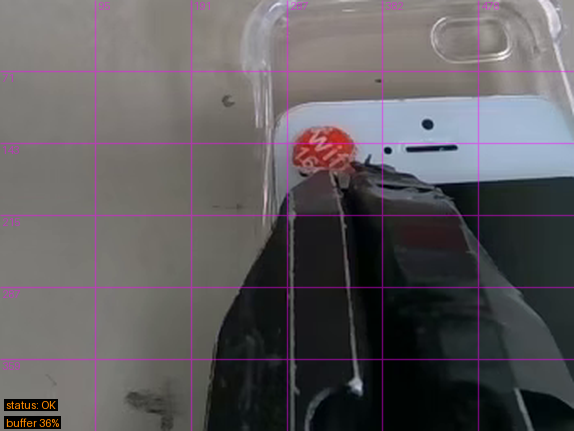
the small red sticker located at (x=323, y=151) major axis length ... 1.0 cm.
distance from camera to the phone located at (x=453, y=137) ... 10.3 cm.
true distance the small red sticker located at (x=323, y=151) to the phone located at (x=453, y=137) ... 2.1 cm.
